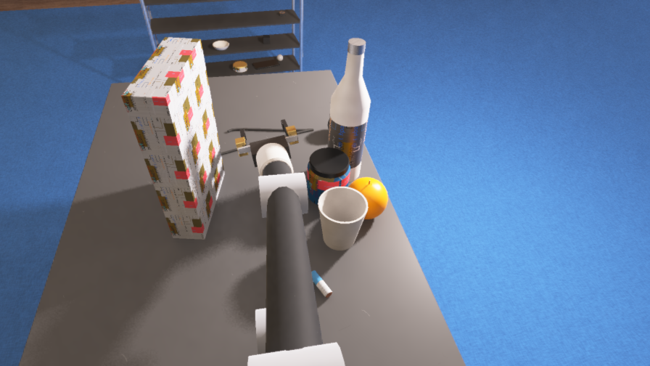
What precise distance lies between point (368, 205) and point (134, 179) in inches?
19.69

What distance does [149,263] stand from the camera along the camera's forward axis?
67.6 cm

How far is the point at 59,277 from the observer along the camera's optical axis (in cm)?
64.9

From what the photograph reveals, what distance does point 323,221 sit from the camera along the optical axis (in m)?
0.672

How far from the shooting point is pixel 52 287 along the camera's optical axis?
25.01 inches

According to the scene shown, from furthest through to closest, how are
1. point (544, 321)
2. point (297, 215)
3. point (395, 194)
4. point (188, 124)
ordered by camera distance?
point (395, 194)
point (544, 321)
point (188, 124)
point (297, 215)

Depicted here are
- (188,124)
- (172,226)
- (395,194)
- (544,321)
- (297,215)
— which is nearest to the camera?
(297,215)

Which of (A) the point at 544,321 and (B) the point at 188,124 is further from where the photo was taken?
(A) the point at 544,321

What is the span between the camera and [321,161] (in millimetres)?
747

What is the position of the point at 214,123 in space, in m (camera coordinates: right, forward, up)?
(-0.213, 0.743, 0.115)

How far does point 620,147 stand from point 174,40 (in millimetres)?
2512

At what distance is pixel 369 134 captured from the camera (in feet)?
7.182

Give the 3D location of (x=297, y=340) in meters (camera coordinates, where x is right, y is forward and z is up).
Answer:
(-0.022, 0.305, -0.124)

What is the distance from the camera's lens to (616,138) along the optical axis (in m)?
2.284

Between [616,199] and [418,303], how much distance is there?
181.0 cm

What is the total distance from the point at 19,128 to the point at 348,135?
2.147m

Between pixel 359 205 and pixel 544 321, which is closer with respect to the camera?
pixel 359 205

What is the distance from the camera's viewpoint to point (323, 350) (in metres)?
0.288

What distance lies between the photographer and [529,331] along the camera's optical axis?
1.396 meters

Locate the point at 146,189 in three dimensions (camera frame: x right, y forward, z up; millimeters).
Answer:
(-370, 801, -14)

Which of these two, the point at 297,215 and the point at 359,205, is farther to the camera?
the point at 359,205

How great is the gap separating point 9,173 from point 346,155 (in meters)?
1.870

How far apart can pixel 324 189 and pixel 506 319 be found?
1.071 m
